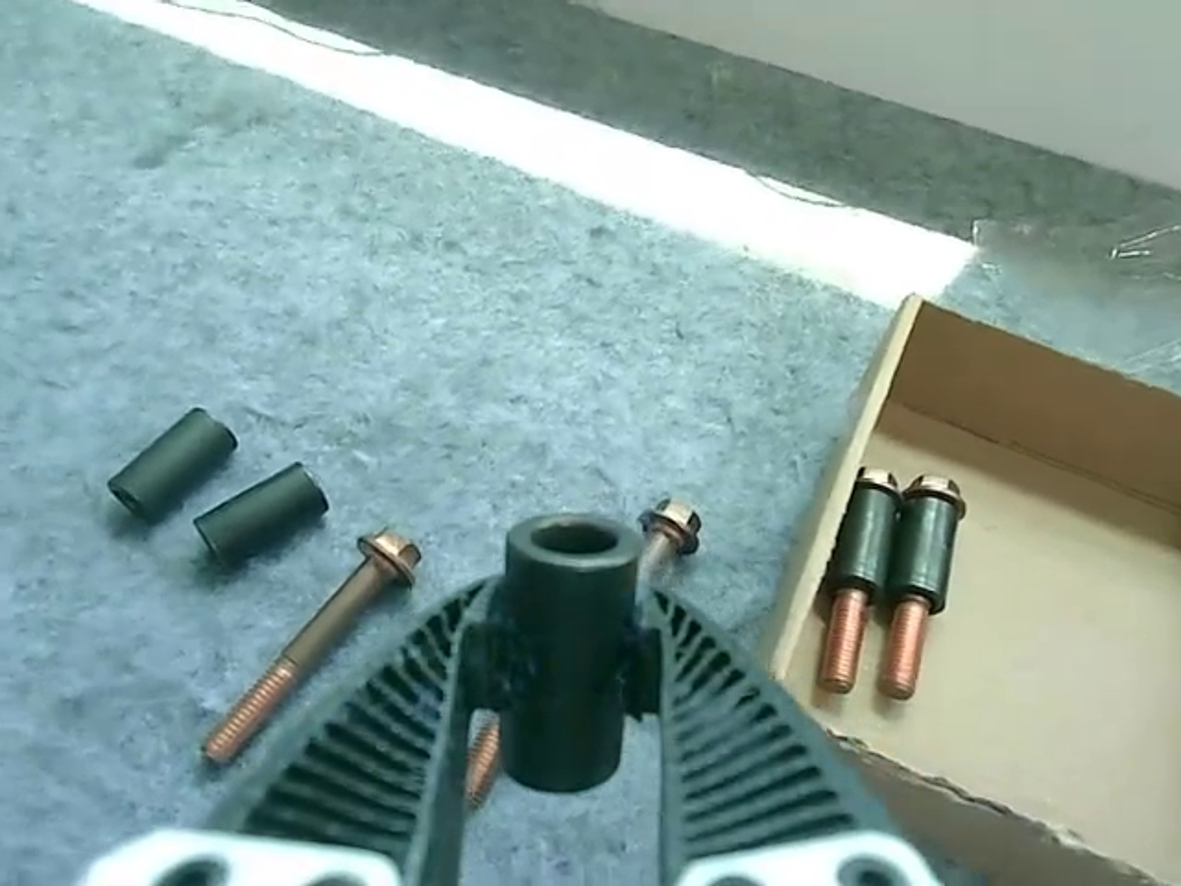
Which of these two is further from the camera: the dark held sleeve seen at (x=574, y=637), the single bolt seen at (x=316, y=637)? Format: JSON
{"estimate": "single bolt"}
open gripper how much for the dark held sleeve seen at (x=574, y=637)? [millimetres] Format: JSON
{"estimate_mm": 17}
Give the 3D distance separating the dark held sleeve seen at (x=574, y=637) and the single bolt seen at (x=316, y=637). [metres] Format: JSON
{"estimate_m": 0.147}
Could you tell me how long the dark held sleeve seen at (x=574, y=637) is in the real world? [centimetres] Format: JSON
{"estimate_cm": 3.7}
